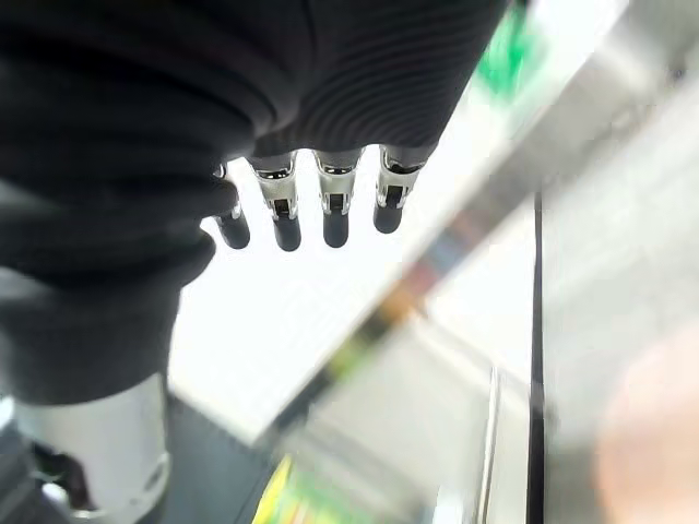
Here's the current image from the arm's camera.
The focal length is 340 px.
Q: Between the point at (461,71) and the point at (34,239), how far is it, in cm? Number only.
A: 7.8
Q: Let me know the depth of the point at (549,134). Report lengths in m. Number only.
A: 0.230
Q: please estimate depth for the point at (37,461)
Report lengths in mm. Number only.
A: 71
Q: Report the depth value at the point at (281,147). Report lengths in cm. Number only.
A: 9.3
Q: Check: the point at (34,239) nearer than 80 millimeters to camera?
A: Yes.
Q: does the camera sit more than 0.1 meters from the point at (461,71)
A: No.
